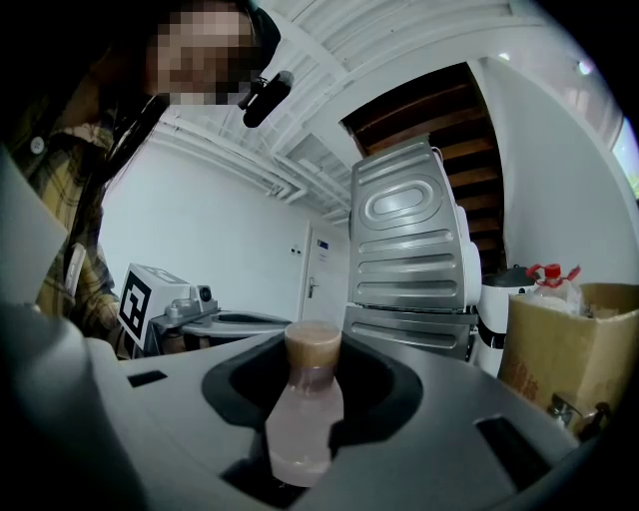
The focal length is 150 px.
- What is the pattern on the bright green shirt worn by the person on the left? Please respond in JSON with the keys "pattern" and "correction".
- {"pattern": "plaid", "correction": "The shirt is not bright green; it is yellowish and dark in colour."}
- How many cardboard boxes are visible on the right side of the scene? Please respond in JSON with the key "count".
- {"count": 1}
- Could you estimate how far point [366, 298] is from the camera?
- 2.0 feet
- Tell me how far into the scene the silver ribbed appliance at [409, 259] sits, measured from the camera.
- 1.7 feet
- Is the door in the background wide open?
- No, the door in the background is closed.
